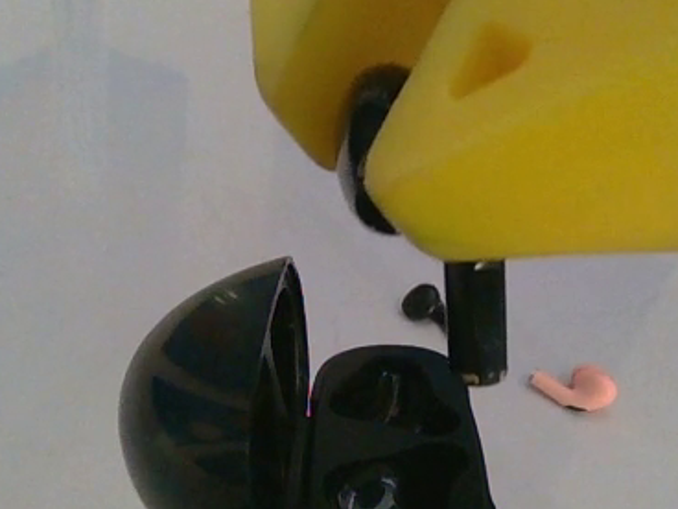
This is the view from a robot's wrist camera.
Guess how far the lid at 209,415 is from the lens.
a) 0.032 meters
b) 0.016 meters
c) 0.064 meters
c
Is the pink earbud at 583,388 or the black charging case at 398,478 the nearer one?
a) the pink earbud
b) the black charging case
b
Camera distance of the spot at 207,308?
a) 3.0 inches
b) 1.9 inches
a
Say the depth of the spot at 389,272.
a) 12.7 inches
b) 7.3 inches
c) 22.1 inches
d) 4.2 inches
a
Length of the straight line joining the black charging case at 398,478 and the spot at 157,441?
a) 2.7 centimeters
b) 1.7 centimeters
a
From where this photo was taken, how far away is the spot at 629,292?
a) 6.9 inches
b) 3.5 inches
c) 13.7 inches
c
